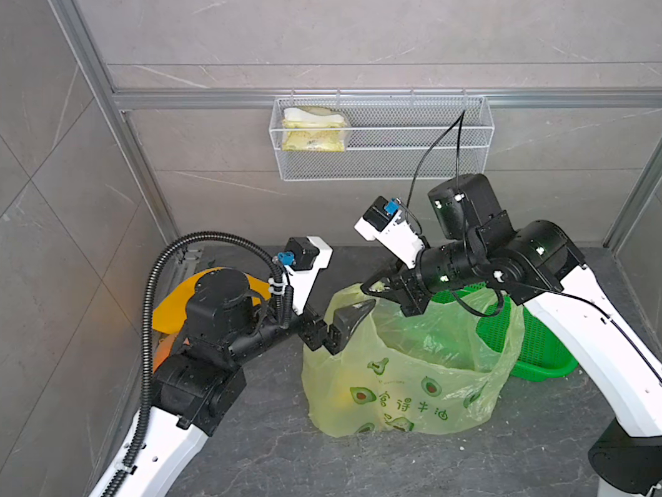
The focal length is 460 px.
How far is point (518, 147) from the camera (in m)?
1.040
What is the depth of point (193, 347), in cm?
50.6
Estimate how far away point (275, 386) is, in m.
0.976
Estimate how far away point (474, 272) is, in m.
0.493
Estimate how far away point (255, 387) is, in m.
0.975
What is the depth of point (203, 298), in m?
0.471
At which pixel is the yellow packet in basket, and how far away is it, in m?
(302, 134), 0.882 m
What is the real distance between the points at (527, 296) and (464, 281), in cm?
9.1
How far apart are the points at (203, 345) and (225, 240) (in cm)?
11.7
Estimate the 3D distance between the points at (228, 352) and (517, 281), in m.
0.314
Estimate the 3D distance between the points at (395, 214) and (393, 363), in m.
0.264
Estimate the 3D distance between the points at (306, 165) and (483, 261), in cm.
60.1
